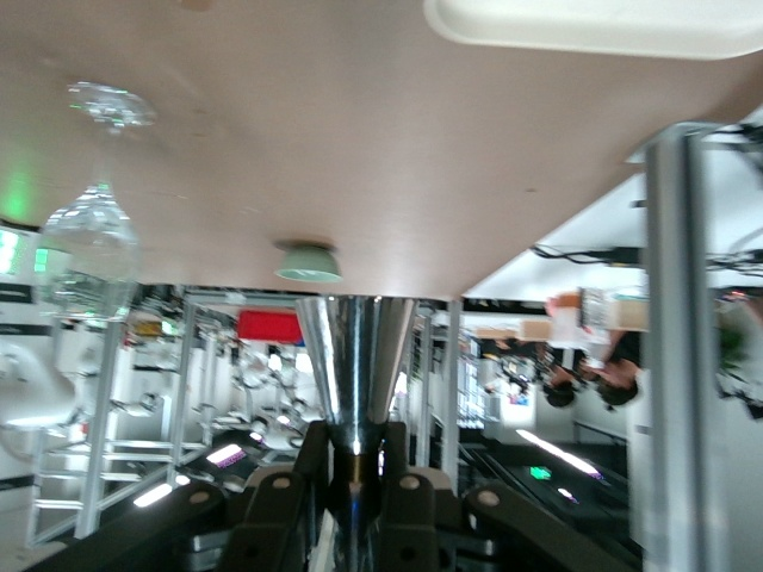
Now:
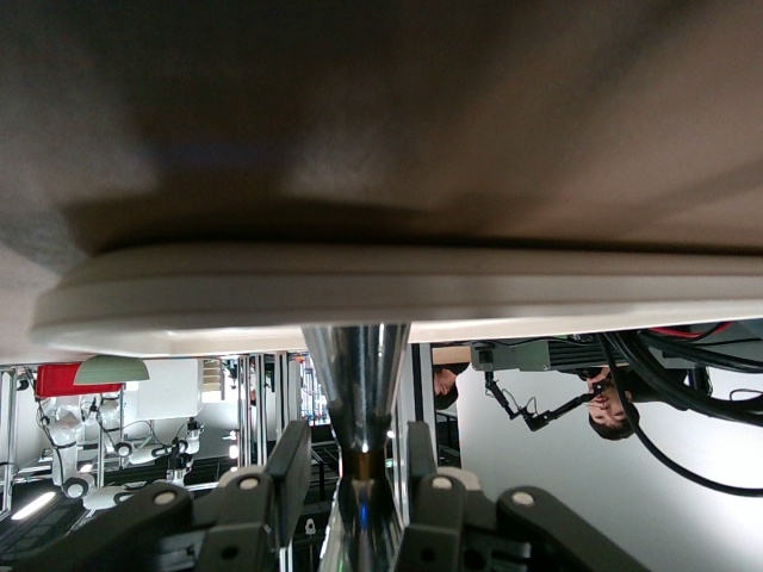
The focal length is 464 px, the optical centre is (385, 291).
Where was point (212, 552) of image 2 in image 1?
on the gripper
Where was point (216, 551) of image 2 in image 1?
on the gripper
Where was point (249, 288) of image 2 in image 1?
out of view
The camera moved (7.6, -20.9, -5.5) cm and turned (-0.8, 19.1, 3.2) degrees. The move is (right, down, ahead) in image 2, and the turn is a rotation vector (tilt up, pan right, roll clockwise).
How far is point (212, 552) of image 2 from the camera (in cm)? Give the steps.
Match in image 1: it moves with the camera, so can't triangulate
Estimated depth ≈ 8.6 cm
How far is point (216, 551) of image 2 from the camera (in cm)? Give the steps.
Match in image 1: it moves with the camera, so can't triangulate
Estimated depth ≈ 8.7 cm
